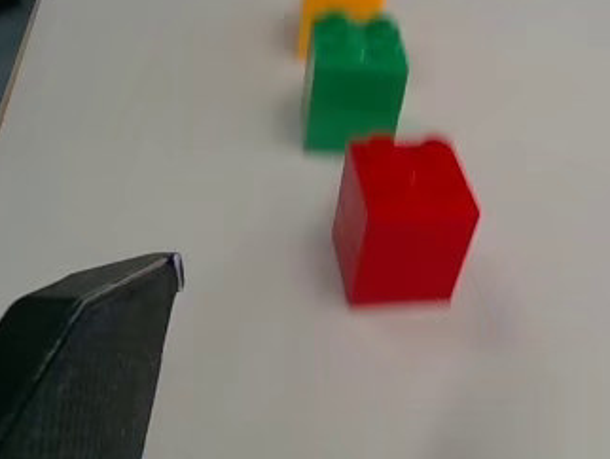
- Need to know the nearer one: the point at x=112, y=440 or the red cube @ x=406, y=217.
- the point at x=112, y=440
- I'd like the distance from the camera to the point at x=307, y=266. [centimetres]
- 21.3 centimeters
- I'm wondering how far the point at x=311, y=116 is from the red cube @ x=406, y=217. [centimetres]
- 7.2 centimeters
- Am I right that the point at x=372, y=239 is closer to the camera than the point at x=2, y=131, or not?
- yes
